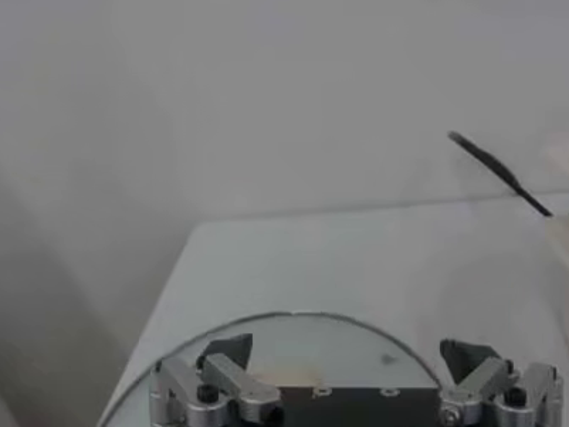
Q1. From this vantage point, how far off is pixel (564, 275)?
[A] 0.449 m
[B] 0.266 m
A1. A

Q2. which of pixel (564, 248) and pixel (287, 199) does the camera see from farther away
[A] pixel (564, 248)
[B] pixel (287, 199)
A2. B

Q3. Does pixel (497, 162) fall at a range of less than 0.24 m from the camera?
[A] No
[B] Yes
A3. A

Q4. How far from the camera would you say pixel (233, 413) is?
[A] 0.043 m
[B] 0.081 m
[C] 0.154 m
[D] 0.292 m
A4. C

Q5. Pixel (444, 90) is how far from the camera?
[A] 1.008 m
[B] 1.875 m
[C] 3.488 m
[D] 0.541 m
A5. D

